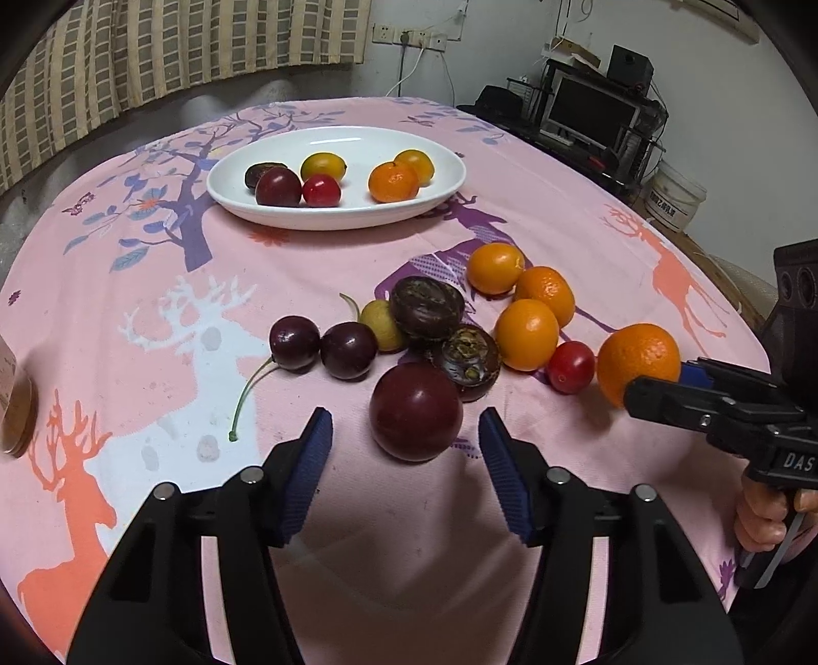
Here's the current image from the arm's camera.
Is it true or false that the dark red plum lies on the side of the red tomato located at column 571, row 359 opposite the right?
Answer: true
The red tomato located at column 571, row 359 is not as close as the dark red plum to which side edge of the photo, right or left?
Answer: left
